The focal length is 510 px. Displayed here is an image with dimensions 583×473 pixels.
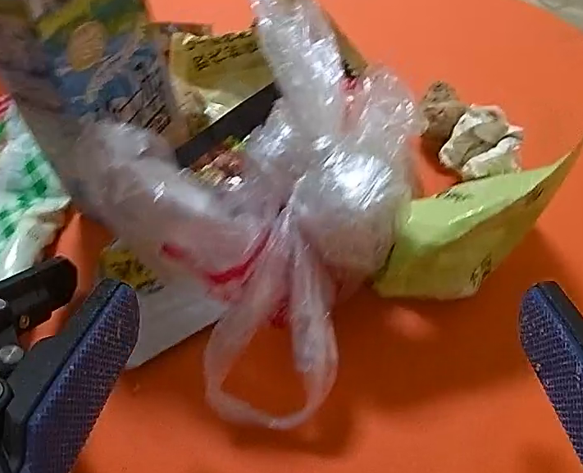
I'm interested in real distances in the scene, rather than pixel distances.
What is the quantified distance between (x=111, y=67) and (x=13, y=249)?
89mm

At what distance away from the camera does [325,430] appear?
0.148 metres

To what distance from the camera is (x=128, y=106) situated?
16.1 centimetres

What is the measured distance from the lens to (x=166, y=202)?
0.129 meters

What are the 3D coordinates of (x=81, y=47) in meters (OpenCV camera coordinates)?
(-0.064, -0.054, 0.134)

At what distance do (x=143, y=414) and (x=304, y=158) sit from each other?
99mm

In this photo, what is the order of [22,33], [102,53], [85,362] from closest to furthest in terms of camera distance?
[85,362], [22,33], [102,53]

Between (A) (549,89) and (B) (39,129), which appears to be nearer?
(B) (39,129)

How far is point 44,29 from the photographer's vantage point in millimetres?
120

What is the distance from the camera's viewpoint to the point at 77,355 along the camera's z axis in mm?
87

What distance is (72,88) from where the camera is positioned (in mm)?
137

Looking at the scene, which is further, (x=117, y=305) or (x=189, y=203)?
(x=189, y=203)

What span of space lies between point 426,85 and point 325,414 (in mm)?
166

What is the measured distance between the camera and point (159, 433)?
152mm

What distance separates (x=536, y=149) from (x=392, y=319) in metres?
0.105

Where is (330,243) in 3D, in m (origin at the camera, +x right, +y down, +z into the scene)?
(0.010, 0.002, 0.130)

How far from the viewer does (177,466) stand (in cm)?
14.5

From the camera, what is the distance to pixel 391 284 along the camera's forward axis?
15.2cm

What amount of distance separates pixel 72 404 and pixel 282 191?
75mm

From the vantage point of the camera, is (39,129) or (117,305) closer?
(117,305)

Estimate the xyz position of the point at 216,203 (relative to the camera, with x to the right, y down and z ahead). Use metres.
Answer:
(-0.019, -0.008, 0.129)

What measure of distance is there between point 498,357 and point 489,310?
0.018 m

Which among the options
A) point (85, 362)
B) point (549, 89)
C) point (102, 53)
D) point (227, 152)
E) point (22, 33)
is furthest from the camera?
point (549, 89)
